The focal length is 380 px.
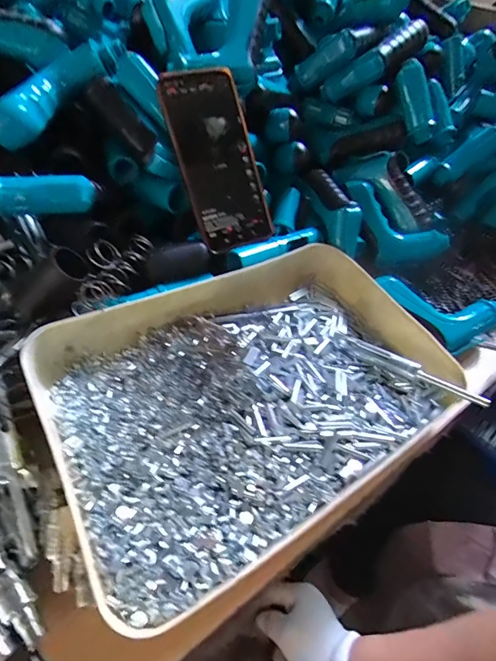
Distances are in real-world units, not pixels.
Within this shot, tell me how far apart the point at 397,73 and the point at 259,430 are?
443mm

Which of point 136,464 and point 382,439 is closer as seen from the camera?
point 136,464

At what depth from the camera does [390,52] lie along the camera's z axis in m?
0.439

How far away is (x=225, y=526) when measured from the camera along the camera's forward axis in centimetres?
25.1

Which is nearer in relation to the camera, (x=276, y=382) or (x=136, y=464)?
(x=136, y=464)

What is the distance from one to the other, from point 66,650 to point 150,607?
7.4cm

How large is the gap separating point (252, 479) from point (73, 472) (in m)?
0.123

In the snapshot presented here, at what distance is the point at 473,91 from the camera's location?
515 millimetres

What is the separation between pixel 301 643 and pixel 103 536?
28.2 cm

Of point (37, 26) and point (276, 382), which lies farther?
point (37, 26)

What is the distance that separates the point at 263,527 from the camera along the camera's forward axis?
0.253 m

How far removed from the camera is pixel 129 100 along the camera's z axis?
1.174 feet

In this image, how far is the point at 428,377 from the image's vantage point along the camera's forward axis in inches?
12.98

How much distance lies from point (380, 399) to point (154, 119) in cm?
33.2

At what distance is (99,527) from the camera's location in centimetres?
23.7

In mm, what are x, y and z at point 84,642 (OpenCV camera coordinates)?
(-104, 199, 242)

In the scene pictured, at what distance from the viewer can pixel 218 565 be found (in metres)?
0.234

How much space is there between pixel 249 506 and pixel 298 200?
35.2 cm

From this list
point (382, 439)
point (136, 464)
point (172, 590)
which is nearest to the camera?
point (172, 590)

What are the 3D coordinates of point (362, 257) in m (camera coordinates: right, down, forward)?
(0.140, -0.090, 0.464)

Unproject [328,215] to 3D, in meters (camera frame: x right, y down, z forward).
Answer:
(0.093, -0.131, 0.433)

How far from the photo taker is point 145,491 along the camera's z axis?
25.7 cm

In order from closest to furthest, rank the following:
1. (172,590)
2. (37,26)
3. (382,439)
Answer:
(172,590)
(382,439)
(37,26)
